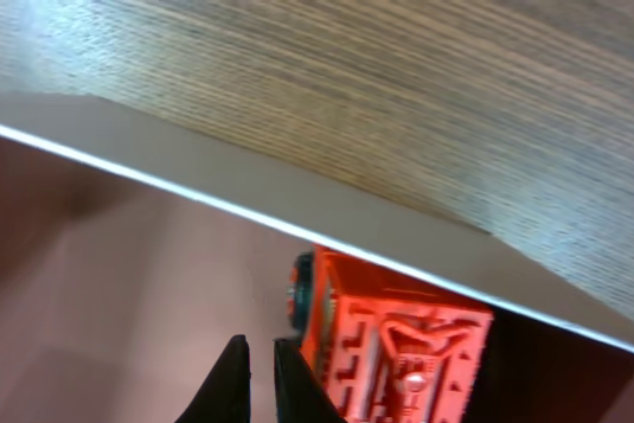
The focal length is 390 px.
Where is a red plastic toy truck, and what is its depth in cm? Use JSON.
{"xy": [392, 331], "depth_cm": 11.2}
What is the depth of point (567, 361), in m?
0.117
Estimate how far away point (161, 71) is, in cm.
15.8
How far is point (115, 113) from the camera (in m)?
0.137
